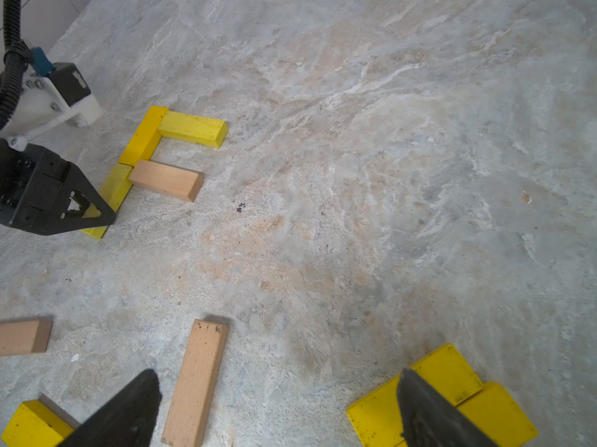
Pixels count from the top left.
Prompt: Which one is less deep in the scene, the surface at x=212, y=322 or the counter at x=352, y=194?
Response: The surface at x=212, y=322

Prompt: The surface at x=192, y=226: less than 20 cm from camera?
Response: No

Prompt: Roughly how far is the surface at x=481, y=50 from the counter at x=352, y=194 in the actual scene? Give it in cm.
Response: 22.4 cm

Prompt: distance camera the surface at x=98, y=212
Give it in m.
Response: 0.263 m

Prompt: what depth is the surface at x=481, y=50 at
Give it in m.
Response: 0.317 m

